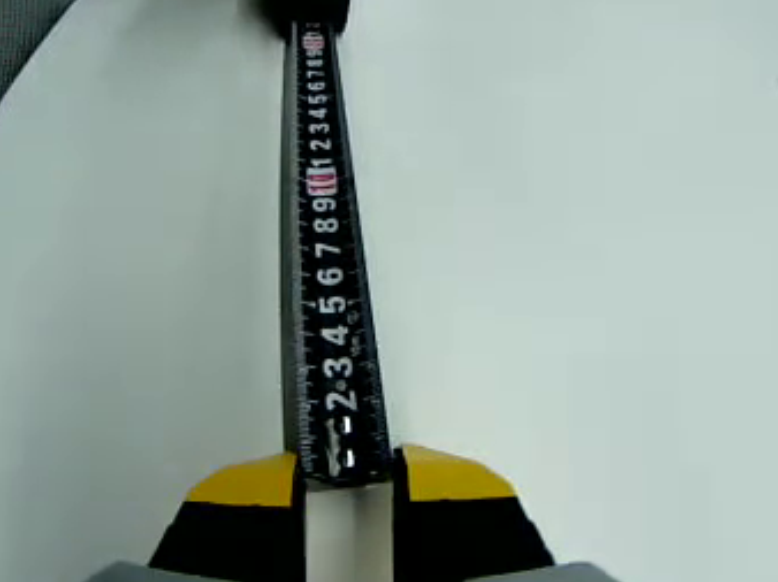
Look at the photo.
- will need to grip the tape measure at pixel x=344, y=449, how wide is it
Use cm. Answer in JSON.
- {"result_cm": 2.5}
- How far away from the viewer does the tape measure at pixel x=344, y=449 sit, in cm? Answer in JSON.
- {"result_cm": 11.1}
